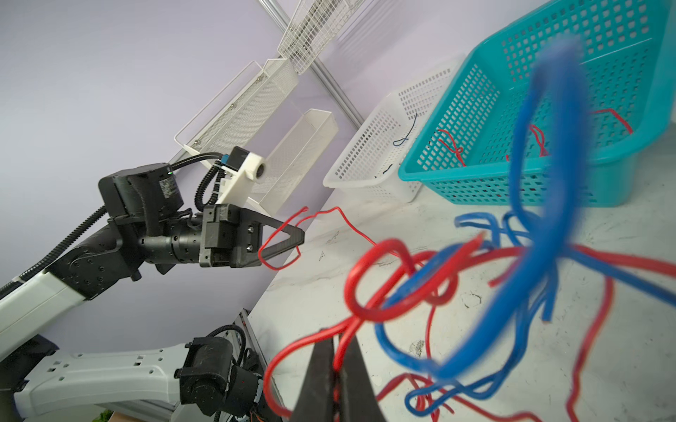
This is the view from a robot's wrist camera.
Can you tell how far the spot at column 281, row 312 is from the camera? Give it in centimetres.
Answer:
56.9 cm
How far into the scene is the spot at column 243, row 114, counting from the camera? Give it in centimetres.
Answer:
69.5 cm
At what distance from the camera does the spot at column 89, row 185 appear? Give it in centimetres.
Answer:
55.6 cm
